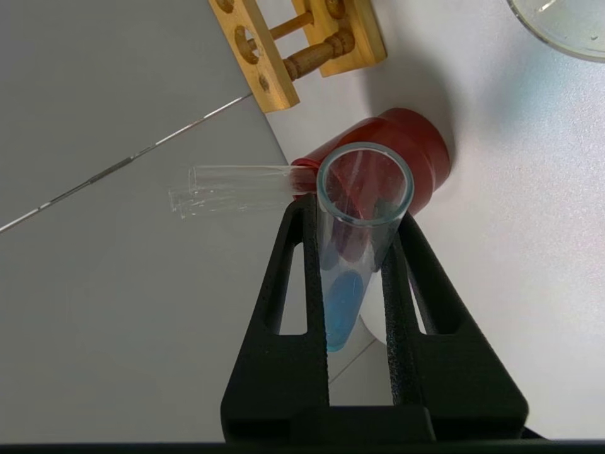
How far back from the lens is the point at (x=321, y=156)?
(1) 27 centimetres (2) 13 centimetres (3) 6 centimetres
(1)
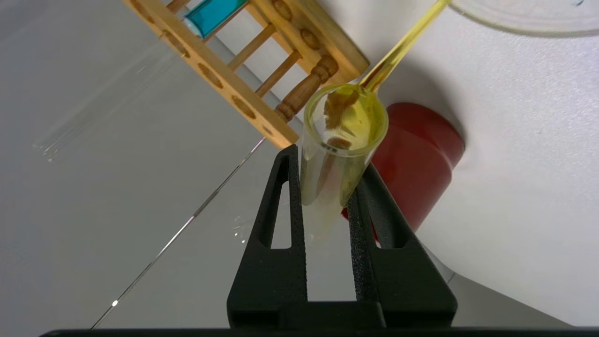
How far back from the lens is the point at (x=73, y=57)?
(1) 22 centimetres (2) 57 centimetres (3) 35 centimetres (4) 93 centimetres
(3)
